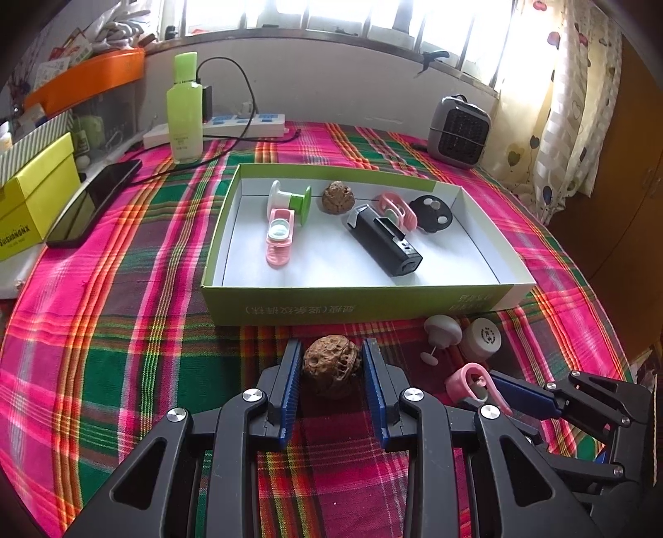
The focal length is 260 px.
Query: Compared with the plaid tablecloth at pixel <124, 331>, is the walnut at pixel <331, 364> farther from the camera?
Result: No.
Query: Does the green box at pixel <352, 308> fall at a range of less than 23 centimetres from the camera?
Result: Yes.
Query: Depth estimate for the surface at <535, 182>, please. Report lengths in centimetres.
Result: 47.6
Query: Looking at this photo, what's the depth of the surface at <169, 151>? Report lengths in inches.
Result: 12.1
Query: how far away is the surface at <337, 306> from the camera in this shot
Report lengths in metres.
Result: 0.138
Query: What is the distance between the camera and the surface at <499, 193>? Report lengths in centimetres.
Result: 38.8
